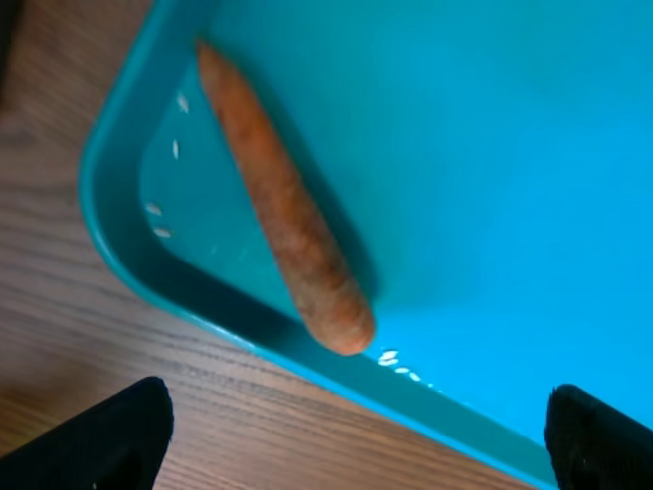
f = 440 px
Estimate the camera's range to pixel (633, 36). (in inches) about 6.1 in
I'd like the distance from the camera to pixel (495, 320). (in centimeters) about 20.1 cm
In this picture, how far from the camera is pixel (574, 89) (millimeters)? about 161 mm
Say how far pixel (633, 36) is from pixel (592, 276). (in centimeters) about 10.1 cm
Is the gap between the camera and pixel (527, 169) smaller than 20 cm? yes
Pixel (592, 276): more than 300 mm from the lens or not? no
